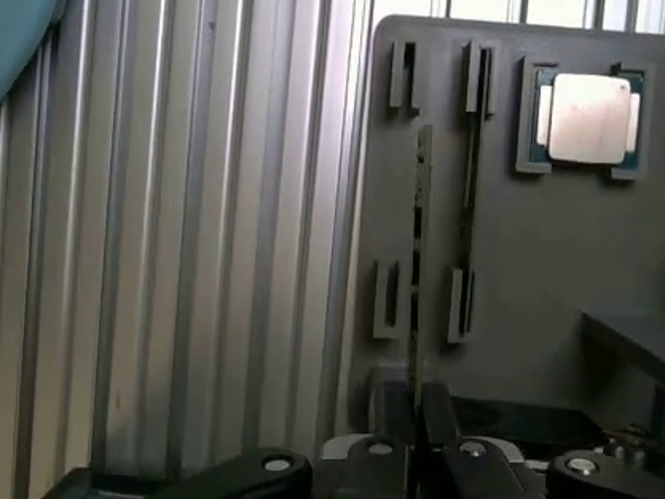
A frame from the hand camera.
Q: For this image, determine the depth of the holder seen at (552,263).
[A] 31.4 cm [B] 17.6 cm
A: [A] 31.4 cm
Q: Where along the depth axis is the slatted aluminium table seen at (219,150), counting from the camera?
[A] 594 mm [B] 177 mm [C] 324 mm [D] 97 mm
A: [C] 324 mm
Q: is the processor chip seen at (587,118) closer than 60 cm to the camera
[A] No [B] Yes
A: [B] Yes
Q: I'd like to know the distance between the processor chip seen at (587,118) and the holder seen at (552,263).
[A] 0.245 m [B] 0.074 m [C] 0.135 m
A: [B] 0.074 m
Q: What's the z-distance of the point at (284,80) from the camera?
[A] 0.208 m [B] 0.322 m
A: [B] 0.322 m
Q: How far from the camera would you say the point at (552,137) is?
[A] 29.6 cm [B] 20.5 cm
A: [A] 29.6 cm
